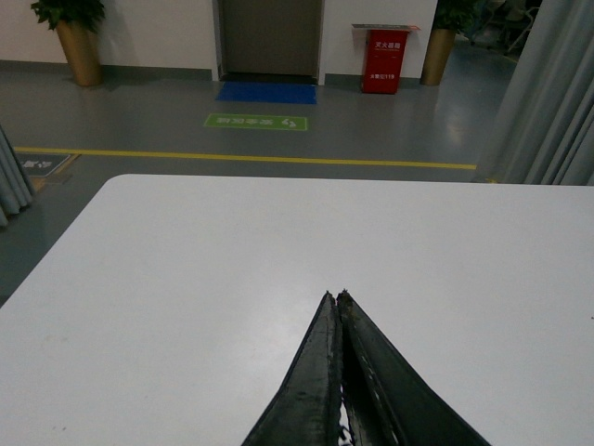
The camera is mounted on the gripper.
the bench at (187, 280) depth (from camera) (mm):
428
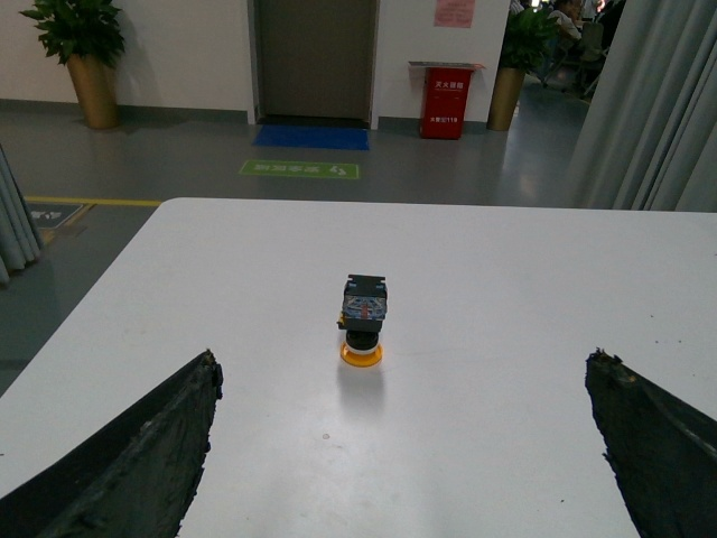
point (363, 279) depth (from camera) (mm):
374
